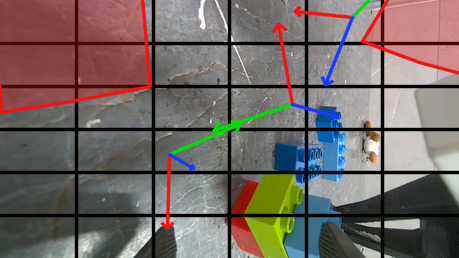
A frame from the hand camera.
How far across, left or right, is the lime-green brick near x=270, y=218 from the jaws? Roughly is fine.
12 mm right

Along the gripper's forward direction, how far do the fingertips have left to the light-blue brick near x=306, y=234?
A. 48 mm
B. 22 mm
B.

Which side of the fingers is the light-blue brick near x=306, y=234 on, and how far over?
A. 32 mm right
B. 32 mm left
A.

